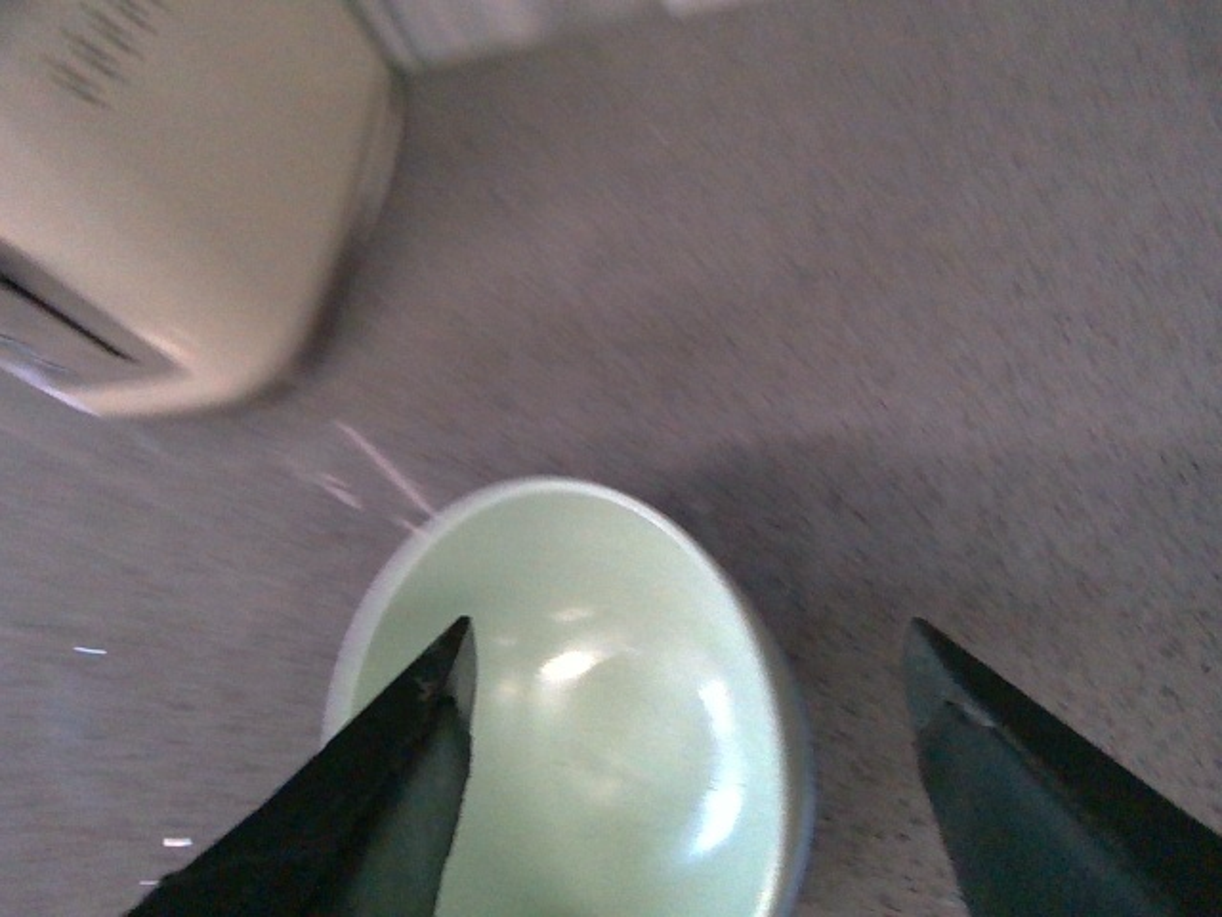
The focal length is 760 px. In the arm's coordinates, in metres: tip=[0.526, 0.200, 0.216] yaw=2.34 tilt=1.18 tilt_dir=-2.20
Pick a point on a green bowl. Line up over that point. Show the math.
Green bowl: at (642, 788)
Going straight down, the gripper lands at: (842, 845)
Gap right in the picture: about -0.063 m
Gap up in the picture: about 0.020 m
Picture right, in the arm's axes = (cos(yaw), sin(yaw)) = (cos(2.34), sin(2.34)) = (-0.696, 0.718)
Picture up, in the arm's axes = (-sin(yaw), cos(yaw)) = (-0.718, -0.696)
Move = gap right * picture right + gap up * picture up = -0.063 * (-0.696, 0.718) + 0.020 * (-0.718, -0.696) = (0.029, -0.059) m
Goal = tip + move = (0.526, 0.200) + (0.029, -0.059) = (0.555, 0.141) m
Length of the move = sqrt(0.029^2 + (-0.059)^2) = 0.066 m
Lined up before the move (within 0.02 m)? 0.066 >= 0.02, so no
